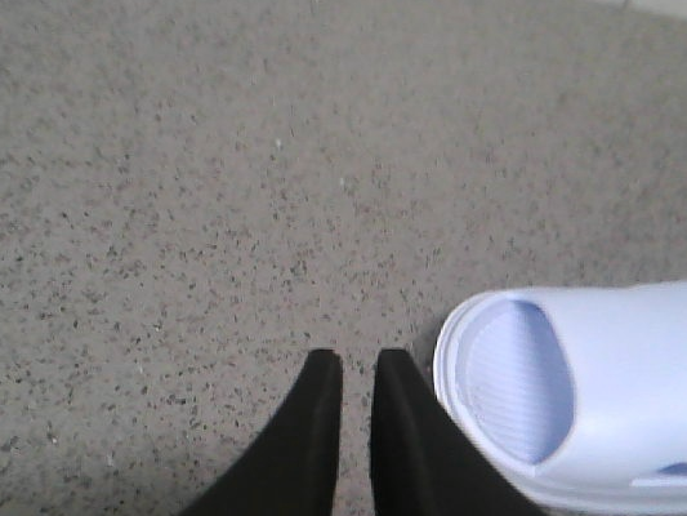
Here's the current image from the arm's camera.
(1) I'd like the distance from the camera to the spot at pixel x=598, y=232. (Unit: cm) Just the number.
Solution: 35.7
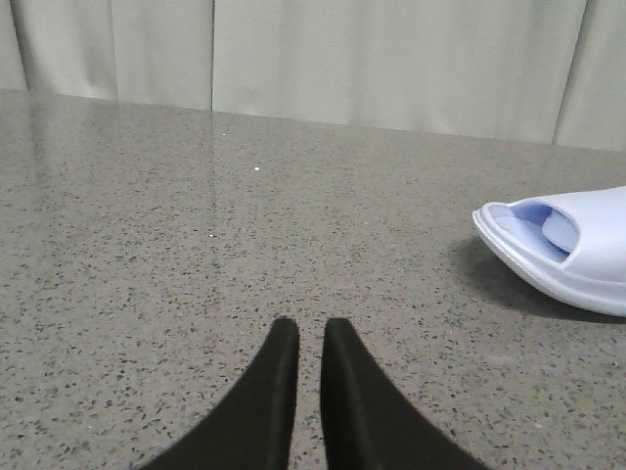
(2) I'd like the distance from the camera to the spot at pixel x=226, y=426. (Unit: cm) Just the number.
Solution: 7.0
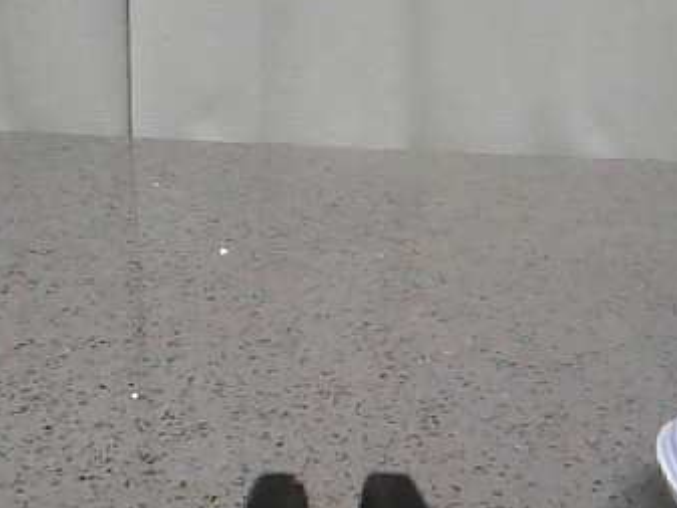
(3) I'd like the distance from the camera to the spot at pixel x=35, y=276. (Unit: cm) Just the number.
Solution: 42.7
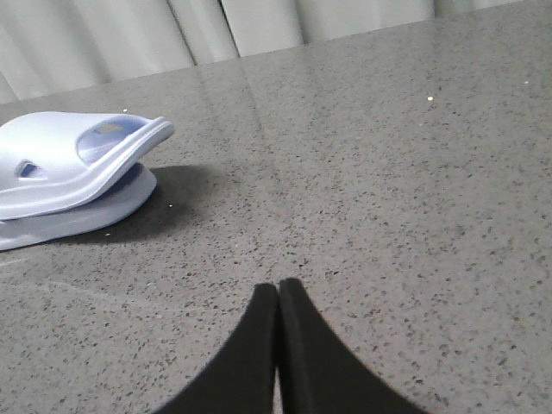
(4) I'd like the distance from the camera to the spot at pixel x=376, y=129. (Unit: cm) Just the number.
Solution: 35.3
